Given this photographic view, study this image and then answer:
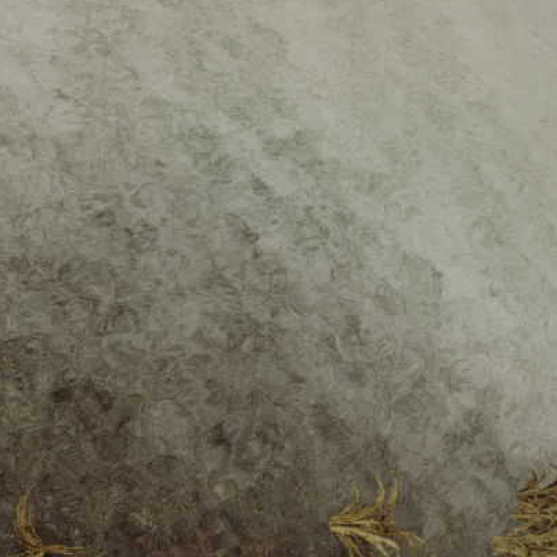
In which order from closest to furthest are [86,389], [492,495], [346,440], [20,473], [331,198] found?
[20,473], [86,389], [346,440], [492,495], [331,198]

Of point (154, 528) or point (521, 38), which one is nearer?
point (154, 528)

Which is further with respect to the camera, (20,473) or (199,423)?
(199,423)

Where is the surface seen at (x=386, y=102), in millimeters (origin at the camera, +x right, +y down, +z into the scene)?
(2076, -3379, 8907)

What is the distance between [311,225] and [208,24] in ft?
14.2

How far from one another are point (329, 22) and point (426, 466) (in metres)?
8.63

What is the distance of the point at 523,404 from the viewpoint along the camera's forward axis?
6.57m

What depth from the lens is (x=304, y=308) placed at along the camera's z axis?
19.7 feet

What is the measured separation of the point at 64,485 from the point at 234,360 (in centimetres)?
219

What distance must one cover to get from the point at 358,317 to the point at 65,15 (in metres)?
6.42

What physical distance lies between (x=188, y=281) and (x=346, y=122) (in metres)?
4.53

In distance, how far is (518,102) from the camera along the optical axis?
35.1 feet

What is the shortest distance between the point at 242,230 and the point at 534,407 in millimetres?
5043

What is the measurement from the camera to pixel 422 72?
9.87m

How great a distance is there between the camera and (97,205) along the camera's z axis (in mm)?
5620

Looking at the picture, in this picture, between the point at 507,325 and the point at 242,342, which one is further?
the point at 507,325

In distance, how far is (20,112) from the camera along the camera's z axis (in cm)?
587

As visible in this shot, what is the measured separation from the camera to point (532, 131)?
1032 centimetres

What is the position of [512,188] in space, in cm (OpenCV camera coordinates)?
(461, -175, 907)

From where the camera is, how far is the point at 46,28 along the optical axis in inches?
264

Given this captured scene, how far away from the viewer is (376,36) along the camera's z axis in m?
9.88

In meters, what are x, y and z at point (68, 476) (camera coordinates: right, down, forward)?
(-2.04, 1.93, 4.11)

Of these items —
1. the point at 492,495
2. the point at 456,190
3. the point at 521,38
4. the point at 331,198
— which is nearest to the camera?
the point at 492,495
